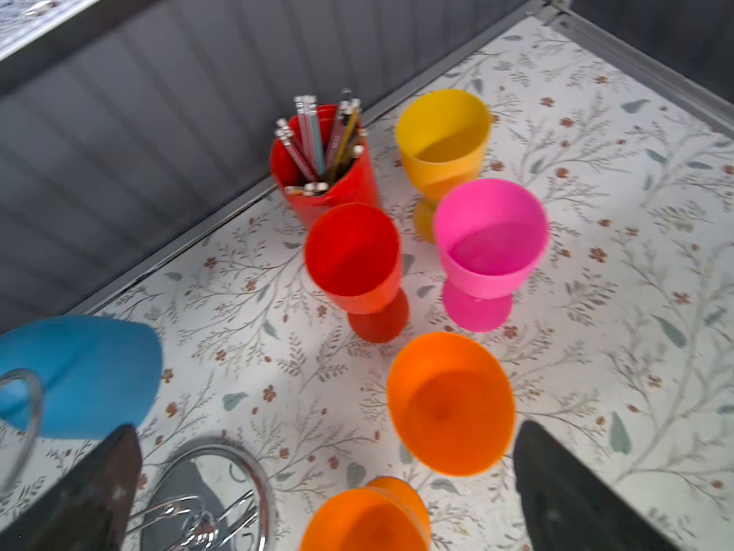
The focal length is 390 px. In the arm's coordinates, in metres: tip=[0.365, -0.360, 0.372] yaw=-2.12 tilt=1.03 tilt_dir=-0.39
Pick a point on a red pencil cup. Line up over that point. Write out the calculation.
Red pencil cup: at (353, 188)
Going straight down, the gripper lands at: (412, 467)
Error right in the image ~ -0.021 m
Error up in the image ~ 0.226 m
Image right, in the arm's axes = (cos(yaw), sin(yaw)) = (cos(-2.12), sin(-2.12)) = (-0.522, -0.853)
Image up, in the arm's axes = (-sin(yaw), cos(yaw)) = (0.853, -0.522)
Move = error right * image right + error up * image up = -0.021 * (-0.522, -0.853) + 0.226 * (0.853, -0.522) = (0.204, -0.100) m
New position = tip + move = (0.365, -0.360) + (0.204, -0.100) = (0.569, -0.460) m
Distance to move = sqrt(0.204**2 + (-0.100)**2) = 0.227 m
Already lined up (within 0.02 m)? 0.227 >= 0.02, so no
